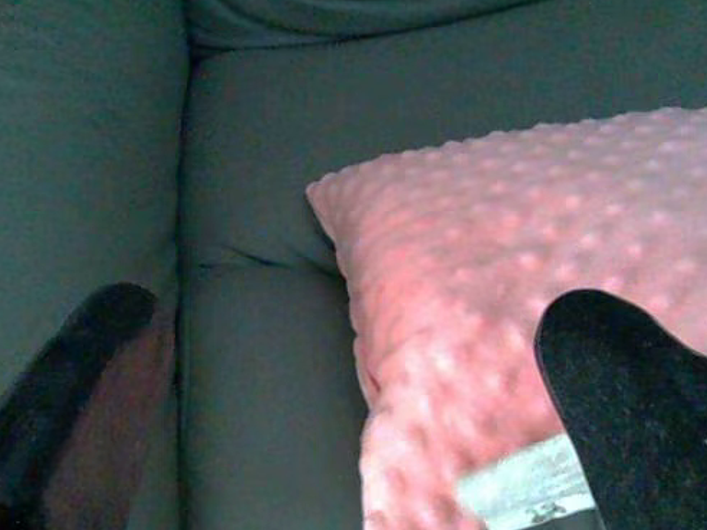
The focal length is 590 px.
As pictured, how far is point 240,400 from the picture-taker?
33.2 centimetres

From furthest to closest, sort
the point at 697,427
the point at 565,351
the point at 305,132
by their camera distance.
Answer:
the point at 305,132 > the point at 565,351 > the point at 697,427

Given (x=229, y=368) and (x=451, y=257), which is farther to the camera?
(x=229, y=368)

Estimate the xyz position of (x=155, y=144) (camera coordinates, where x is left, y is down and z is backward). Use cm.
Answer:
(13.7, -8.4, -39.7)

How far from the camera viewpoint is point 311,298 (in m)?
0.372

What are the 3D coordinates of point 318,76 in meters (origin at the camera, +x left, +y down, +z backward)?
(0.030, -0.159, -0.494)

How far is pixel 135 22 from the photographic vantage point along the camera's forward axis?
1.368ft

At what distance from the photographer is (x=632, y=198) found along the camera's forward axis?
279mm

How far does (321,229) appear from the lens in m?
0.403

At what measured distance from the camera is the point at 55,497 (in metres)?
0.058

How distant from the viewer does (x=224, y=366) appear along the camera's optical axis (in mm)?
346

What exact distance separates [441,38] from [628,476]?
0.488 m

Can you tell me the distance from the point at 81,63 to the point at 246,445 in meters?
0.253

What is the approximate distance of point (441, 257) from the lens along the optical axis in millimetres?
278

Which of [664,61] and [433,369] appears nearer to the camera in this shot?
[433,369]

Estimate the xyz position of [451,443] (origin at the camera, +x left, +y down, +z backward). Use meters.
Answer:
(-0.040, 0.073, -0.238)

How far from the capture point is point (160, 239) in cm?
37.1

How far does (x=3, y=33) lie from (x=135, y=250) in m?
0.151

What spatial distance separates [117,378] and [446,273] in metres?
0.209

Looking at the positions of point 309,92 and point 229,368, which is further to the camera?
point 309,92

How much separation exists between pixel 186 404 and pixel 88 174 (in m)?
0.143

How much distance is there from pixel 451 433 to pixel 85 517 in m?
0.192

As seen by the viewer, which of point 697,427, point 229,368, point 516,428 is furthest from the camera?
point 229,368
